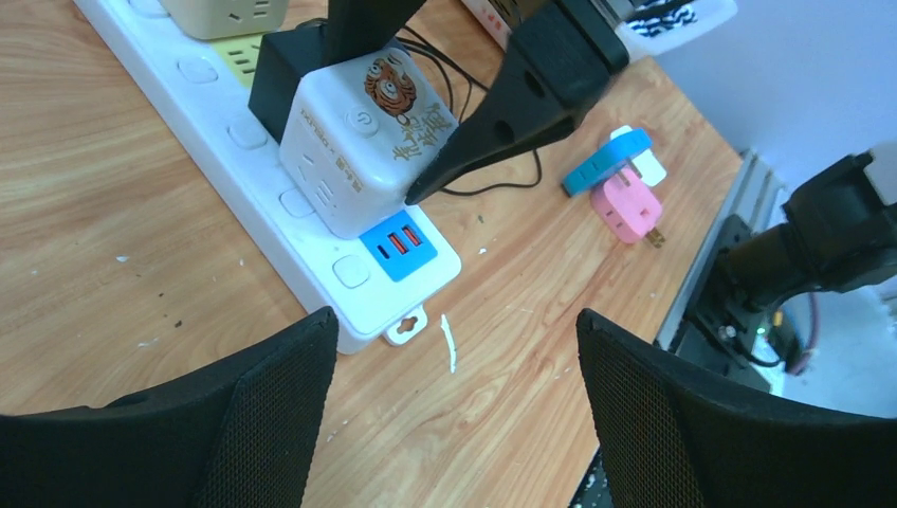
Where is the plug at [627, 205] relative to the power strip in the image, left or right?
right
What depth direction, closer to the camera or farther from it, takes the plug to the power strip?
closer
